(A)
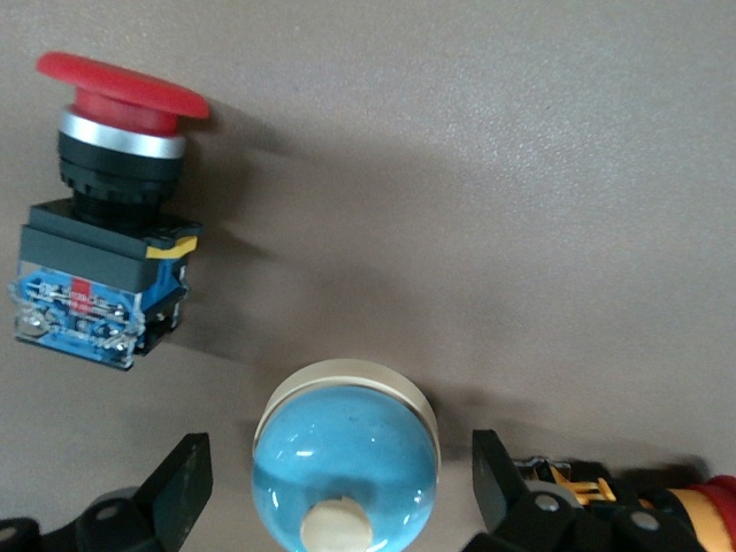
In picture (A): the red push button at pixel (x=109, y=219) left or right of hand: Left.
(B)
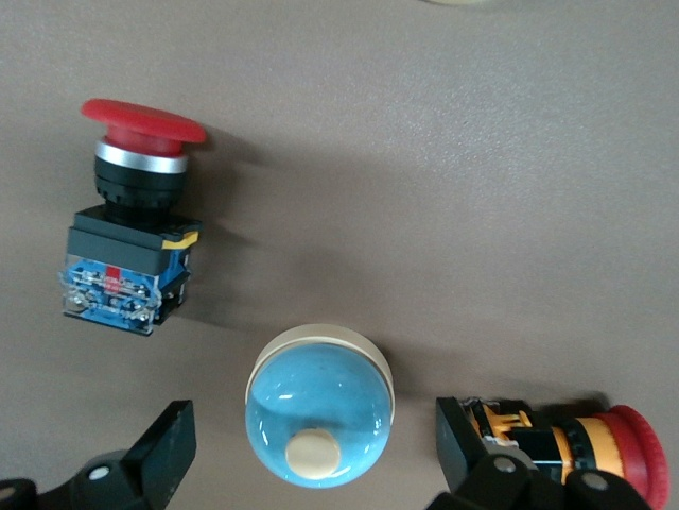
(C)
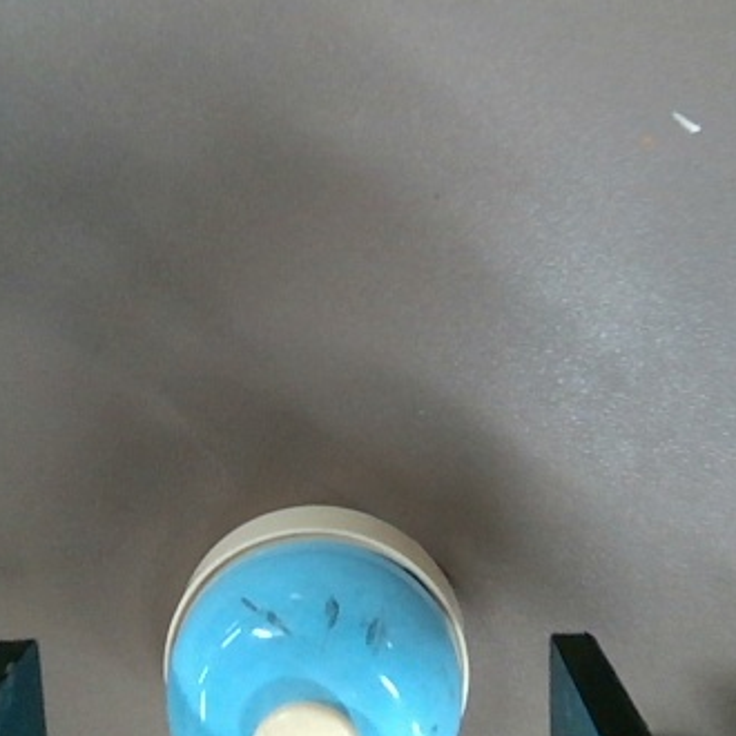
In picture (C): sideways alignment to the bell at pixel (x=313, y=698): Right 0.4 cm.
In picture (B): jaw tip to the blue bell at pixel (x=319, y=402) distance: 1.7 cm.
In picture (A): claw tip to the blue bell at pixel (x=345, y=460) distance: 4.1 cm.
